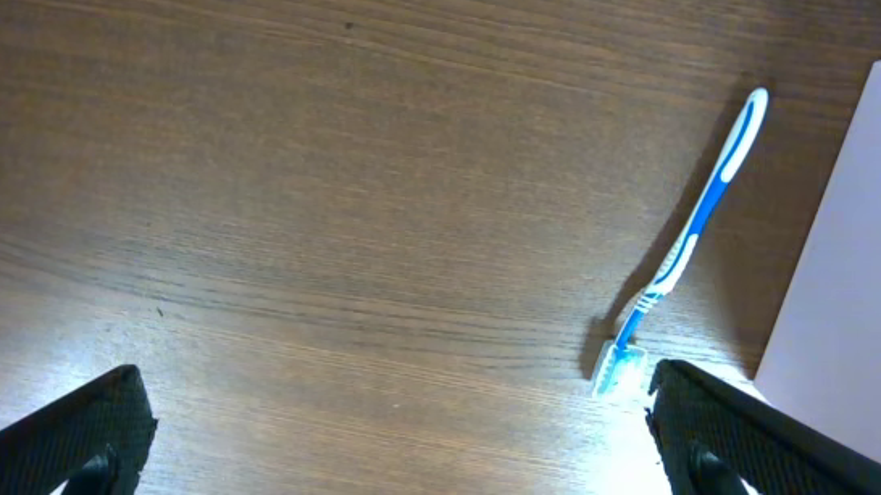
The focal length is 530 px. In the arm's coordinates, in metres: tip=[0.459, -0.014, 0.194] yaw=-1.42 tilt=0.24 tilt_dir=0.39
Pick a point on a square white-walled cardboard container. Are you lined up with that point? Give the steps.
Square white-walled cardboard container: at (841, 366)
Where the gripper would land: (426, 187)
Gap right in the picture ≈ 0.195 m
Gap up in the picture ≈ -0.069 m
Picture right, in the arm's axes = (cos(yaw), sin(yaw)) = (cos(-1.42), sin(-1.42)) = (0.150, -0.989)
Picture up, in the arm's axes = (-sin(yaw), cos(yaw)) = (0.989, 0.150)
Move = gap right · picture right + gap up · picture up = 0.195 · (0.150, -0.989) + (-0.069) · (0.989, 0.150) = (-0.039, -0.203) m
New position = tip + move = (0.459, -0.014) + (-0.039, -0.203) = (0.420, -0.217) m
Distance to move = √((-0.039)² + (-0.203)²) = 0.207 m
Lined up (within 0.02 m)? 0.207 ≥ 0.02, so no
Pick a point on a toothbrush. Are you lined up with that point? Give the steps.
Toothbrush: at (622, 365)
Where the gripper would land: (426, 187)
Gap right in the picture ≈ 0.115 m
Gap up in the picture ≈ -0.100 m
Picture right, in the arm's axes = (cos(yaw), sin(yaw)) = (cos(-1.42), sin(-1.42)) = (0.150, -0.989)
Picture up, in the arm's axes = (-sin(yaw), cos(yaw)) = (0.989, 0.150)
Move = gap right · picture right + gap up · picture up = 0.115 · (0.150, -0.989) + (-0.100) · (0.989, 0.150) = (-0.082, -0.129) m
New position = tip + move = (0.459, -0.014) + (-0.082, -0.129) = (0.377, -0.143) m
Distance to move = √((-0.082)² + (-0.129)²) = 0.153 m
Lined up (within 0.02 m)? 0.153 ≥ 0.02, so no
